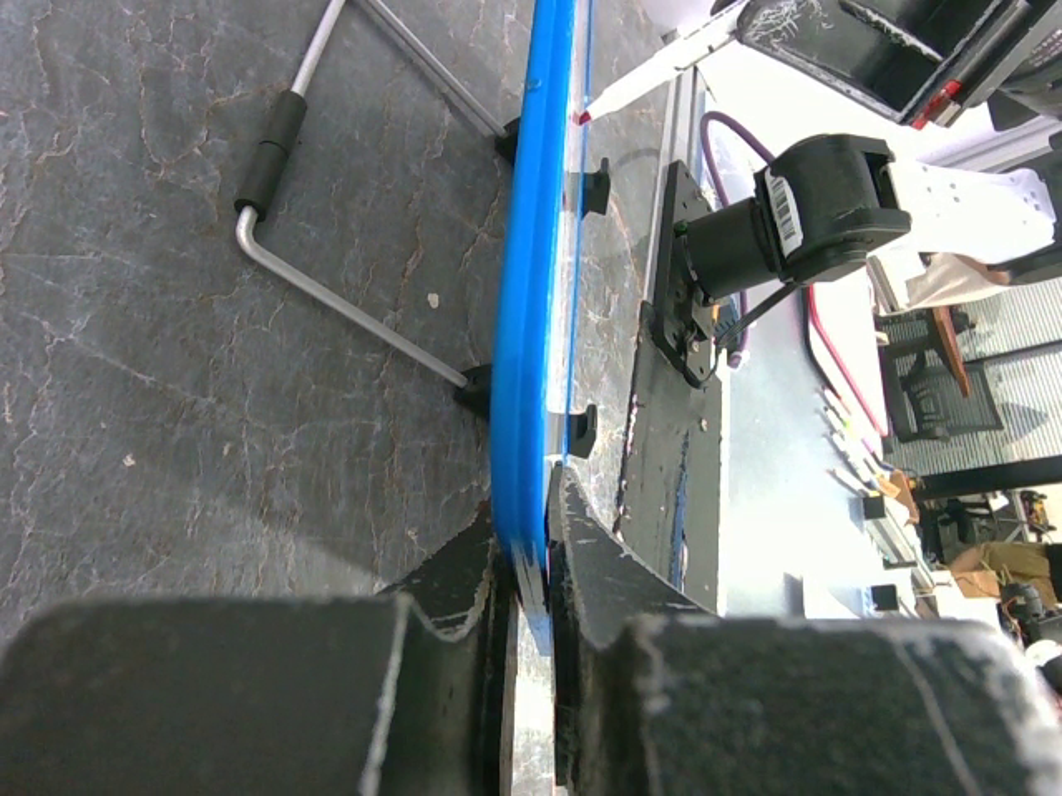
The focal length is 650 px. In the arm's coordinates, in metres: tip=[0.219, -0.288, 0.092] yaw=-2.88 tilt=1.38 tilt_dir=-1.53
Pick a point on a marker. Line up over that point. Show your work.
Marker: pixel (699, 42)
Spot straight below the gripper: (315, 538)
Offset right in the picture ~ 0.047 m
Offset up in the picture ~ 0.161 m
Picture right, in the arm's axes = (cos(yaw), sin(yaw)) = (cos(-2.88), sin(-2.88)) = (-0.966, -0.259)
Picture up, in the arm's axes = (-sin(yaw), cos(yaw)) = (0.259, -0.966)
Move = offset right * picture right + offset up * picture up = 0.047 * (-0.966, -0.259) + 0.161 * (0.259, -0.966) = (-0.004, -0.168) m
New position = tip + move = (0.219, -0.288) + (-0.004, -0.168) = (0.215, -0.456) m
Distance to move = sqrt((-0.004)**2 + (-0.168)**2) = 0.168 m
Already lined up (within 0.02 m)? 0.168 >= 0.02, so no
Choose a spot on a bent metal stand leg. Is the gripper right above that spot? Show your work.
Bent metal stand leg: pixel (282, 131)
Spot straight below the gripper: (315, 538)
Offset right in the picture ~ -0.039 m
Offset up in the picture ~ 0.133 m
Picture right, in the arm's axes = (cos(yaw), sin(yaw)) = (cos(-2.88), sin(-2.88)) = (-0.966, -0.259)
Picture up, in the arm's axes = (-sin(yaw), cos(yaw)) = (0.259, -0.966)
Move = offset right * picture right + offset up * picture up = -0.039 * (-0.966, -0.259) + 0.133 * (0.259, -0.966) = (0.072, -0.118) m
New position = tip + move = (0.219, -0.288) + (0.072, -0.118) = (0.291, -0.406) m
Distance to move = sqrt(0.072**2 + (-0.118)**2) = 0.138 m
Lined up (within 0.02 m)? 0.138 >= 0.02, so no
